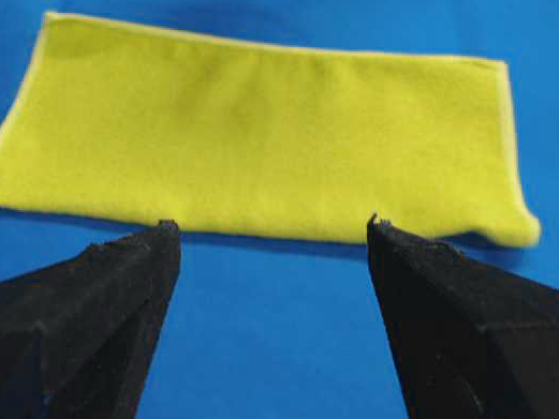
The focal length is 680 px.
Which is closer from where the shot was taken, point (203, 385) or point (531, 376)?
point (531, 376)

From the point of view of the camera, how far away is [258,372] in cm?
32.4

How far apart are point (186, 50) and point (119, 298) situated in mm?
330

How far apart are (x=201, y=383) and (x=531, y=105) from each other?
24.8cm

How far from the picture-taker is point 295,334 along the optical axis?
1.095 ft

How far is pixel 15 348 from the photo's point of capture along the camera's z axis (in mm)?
89

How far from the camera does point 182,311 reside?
338 millimetres

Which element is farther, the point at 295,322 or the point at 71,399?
the point at 295,322

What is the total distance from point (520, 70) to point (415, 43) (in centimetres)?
6.6

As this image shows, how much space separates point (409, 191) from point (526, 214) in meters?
0.06

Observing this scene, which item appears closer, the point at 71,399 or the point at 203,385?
the point at 71,399

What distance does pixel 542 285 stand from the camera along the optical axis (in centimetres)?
11.4

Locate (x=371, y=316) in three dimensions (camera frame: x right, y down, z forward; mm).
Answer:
(46, 53, 338)

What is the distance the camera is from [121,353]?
134 millimetres

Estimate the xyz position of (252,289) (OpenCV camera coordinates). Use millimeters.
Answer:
(-14, 41, 345)

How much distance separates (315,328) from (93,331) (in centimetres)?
23.7

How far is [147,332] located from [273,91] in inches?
11.17

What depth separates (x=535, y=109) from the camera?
0.40m

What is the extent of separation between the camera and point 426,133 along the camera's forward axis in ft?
1.25

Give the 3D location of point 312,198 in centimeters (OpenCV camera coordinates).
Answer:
(1.7, -0.6, 35.9)

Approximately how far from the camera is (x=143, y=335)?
0.454 feet

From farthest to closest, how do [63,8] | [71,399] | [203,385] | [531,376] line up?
[63,8], [203,385], [71,399], [531,376]

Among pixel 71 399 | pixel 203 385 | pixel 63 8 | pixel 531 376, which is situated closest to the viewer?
pixel 531 376
